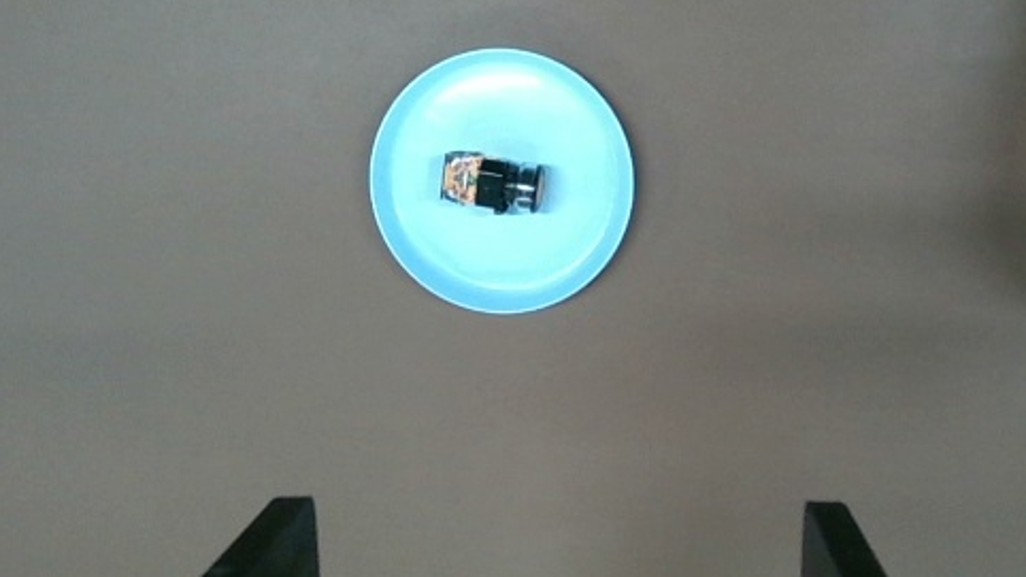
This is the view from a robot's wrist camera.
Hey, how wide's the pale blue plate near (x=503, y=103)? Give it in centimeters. 18 cm
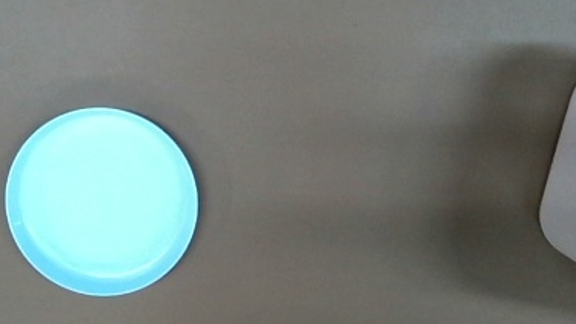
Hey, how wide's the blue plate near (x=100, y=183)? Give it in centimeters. 18 cm
